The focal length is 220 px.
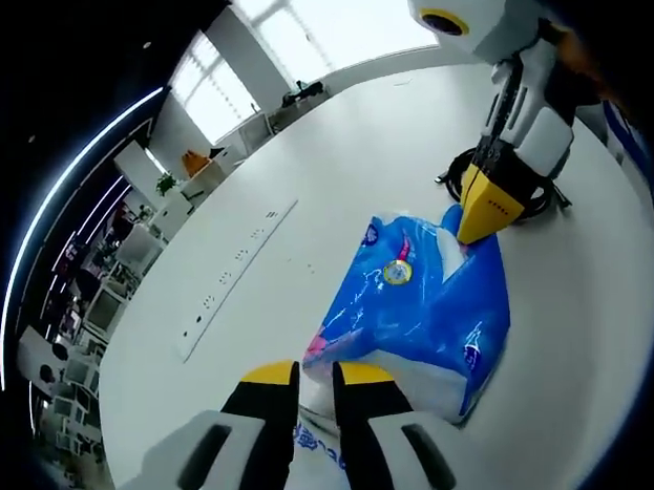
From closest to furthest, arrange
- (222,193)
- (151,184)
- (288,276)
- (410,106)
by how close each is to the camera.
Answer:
1. (288,276)
2. (410,106)
3. (222,193)
4. (151,184)

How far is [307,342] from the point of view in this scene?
0.550ft

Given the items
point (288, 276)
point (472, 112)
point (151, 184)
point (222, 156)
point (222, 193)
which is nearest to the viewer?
point (288, 276)

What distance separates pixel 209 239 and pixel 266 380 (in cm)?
43.8

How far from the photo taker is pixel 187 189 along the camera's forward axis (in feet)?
9.10

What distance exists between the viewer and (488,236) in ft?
0.35

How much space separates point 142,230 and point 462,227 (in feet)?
9.46

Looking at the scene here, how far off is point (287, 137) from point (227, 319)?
2.581ft

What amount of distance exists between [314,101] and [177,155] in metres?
3.83

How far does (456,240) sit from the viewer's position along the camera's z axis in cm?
11.8

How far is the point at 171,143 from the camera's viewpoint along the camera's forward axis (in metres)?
3.76

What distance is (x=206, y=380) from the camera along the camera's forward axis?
0.18 meters

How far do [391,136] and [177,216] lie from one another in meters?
3.13

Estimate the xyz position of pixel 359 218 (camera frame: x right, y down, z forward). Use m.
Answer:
(0.036, -0.029, 0.246)

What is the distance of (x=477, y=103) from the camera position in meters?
0.34

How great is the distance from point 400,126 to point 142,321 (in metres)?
0.74

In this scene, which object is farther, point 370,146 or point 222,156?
point 222,156

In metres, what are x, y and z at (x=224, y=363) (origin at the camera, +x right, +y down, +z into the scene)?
(-0.107, 0.123, 0.189)

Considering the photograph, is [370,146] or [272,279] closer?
[272,279]

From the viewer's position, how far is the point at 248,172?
69.7 cm

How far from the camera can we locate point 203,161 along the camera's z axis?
281.4cm

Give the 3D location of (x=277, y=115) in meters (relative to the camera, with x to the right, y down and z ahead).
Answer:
(-0.592, -1.593, 2.347)

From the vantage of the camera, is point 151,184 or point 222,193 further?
point 151,184
